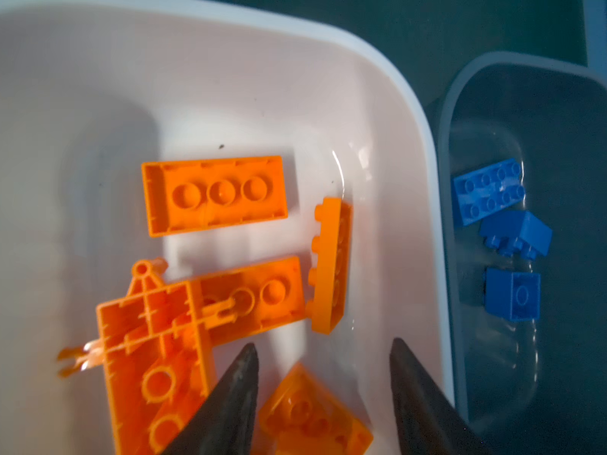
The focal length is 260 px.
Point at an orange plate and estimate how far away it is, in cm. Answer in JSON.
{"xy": [202, 195], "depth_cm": 12.4}
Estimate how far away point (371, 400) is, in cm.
16.4
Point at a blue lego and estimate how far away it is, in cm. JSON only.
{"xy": [488, 190], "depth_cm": 18.2}
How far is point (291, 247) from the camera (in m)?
0.152
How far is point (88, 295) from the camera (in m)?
0.106
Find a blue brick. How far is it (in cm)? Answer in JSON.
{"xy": [513, 231], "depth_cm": 18.3}
